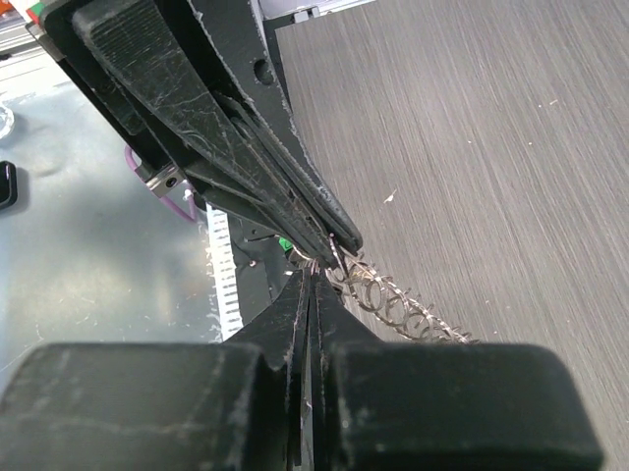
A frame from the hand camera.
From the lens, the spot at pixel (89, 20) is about 10.6 cm away.
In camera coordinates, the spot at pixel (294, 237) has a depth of 16.8 cm.
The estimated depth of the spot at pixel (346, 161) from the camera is 51.1 cm.
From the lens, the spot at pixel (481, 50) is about 52.5 cm away.
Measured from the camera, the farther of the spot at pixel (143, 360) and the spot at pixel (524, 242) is the spot at pixel (524, 242).
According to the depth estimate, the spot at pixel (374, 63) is 54.7 cm from the camera.
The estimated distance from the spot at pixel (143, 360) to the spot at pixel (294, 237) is 13.5 cm.
